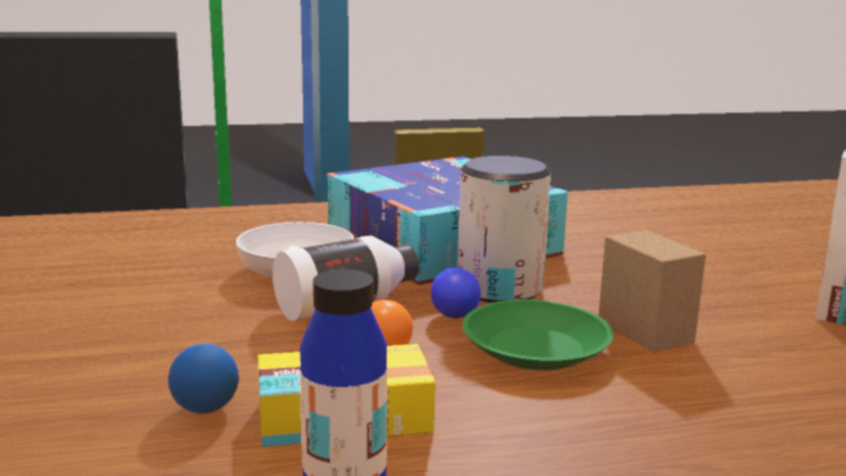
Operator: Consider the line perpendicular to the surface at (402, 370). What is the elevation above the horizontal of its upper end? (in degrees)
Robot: approx. 90 degrees
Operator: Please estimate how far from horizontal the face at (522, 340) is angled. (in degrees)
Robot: approx. 0 degrees
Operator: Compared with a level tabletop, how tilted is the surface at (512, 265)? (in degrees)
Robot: approx. 90 degrees
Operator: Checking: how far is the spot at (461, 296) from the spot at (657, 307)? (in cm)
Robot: approx. 15 centimetres
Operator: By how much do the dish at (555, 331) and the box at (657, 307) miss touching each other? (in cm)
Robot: approx. 2 centimetres
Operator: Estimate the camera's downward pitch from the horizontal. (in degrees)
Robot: approx. 18 degrees
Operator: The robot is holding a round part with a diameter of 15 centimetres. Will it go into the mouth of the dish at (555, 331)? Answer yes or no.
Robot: no
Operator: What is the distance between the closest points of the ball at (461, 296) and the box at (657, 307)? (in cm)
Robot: approx. 9 centimetres
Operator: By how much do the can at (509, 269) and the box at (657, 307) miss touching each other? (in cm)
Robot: approx. 6 centimetres
